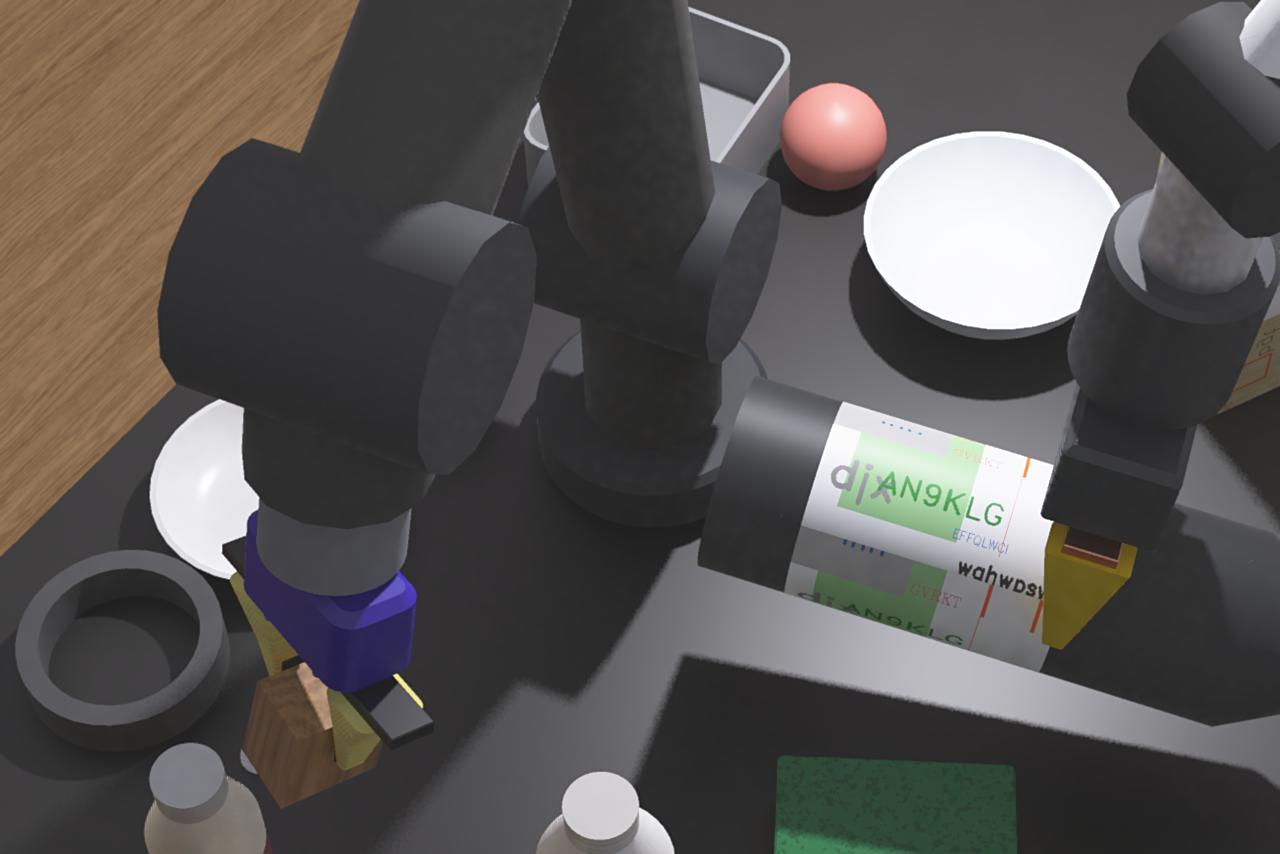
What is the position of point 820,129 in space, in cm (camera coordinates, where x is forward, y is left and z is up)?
(140.8, -9.4, 15.6)

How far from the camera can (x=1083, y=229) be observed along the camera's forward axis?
1.403 metres

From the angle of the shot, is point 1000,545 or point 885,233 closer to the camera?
point 1000,545

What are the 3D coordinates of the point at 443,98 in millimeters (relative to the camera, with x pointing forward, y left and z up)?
(885, 65, 108)

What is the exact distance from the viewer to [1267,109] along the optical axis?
2.958 ft

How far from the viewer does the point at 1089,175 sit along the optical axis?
4.582 feet

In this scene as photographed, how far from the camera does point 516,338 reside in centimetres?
92.3

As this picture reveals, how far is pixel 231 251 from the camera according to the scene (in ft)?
2.849

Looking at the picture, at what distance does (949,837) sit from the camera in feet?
3.848

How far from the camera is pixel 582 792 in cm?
105.7

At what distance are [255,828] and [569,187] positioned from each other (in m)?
0.300

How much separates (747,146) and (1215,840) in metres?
0.445

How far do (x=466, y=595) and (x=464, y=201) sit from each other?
0.441m

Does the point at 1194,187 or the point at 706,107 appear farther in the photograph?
the point at 706,107

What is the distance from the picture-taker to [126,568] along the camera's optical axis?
4.219 ft

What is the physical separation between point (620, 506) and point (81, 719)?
0.274 meters

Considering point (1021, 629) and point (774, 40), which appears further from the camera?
point (774, 40)
